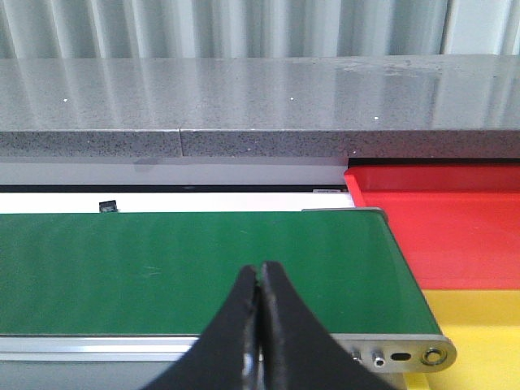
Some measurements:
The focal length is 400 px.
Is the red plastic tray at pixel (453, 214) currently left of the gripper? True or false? false
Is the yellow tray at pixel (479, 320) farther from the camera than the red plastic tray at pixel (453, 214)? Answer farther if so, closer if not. closer
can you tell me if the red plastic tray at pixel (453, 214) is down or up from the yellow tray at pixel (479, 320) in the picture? up
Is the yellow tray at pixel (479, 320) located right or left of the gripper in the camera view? right
